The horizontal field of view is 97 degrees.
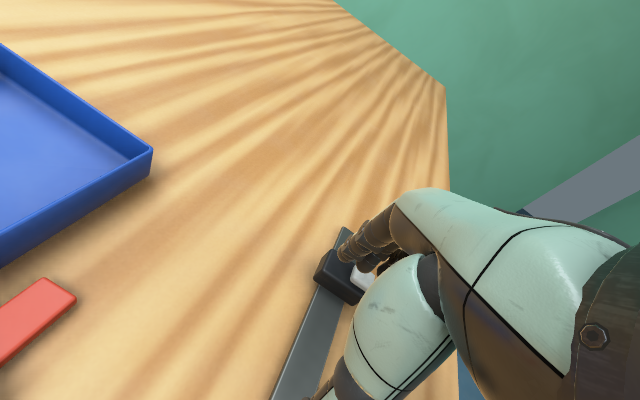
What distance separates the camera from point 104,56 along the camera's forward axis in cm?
29.5

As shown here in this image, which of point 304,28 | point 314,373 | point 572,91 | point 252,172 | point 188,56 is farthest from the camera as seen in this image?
point 572,91

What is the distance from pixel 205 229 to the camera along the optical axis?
231 millimetres

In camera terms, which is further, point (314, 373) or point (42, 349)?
point (314, 373)

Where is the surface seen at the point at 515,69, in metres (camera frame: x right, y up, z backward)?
(1.153, 0.770, -1.695)

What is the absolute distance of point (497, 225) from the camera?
2.81 inches

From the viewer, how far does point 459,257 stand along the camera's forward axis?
7.2 cm

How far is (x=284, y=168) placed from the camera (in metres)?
0.33

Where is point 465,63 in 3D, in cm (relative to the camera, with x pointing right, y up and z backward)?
(89.0, 83.5, -175.9)

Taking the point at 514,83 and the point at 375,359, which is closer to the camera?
the point at 375,359

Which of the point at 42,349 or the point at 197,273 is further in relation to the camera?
the point at 197,273

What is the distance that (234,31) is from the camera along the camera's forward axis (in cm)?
48.0

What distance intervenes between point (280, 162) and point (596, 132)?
7.385 feet

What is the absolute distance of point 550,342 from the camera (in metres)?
0.05

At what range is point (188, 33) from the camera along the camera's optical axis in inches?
15.89

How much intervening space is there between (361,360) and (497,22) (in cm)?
208.1

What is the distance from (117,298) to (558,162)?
7.994 ft

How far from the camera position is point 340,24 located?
867 mm

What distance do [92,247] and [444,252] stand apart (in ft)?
0.69

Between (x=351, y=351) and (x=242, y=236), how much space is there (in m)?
0.17

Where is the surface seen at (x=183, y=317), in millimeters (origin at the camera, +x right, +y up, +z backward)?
(-88, -76, -185)

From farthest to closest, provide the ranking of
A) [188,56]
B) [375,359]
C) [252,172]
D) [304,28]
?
[304,28] > [188,56] > [252,172] > [375,359]

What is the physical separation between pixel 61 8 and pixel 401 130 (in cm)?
52.0
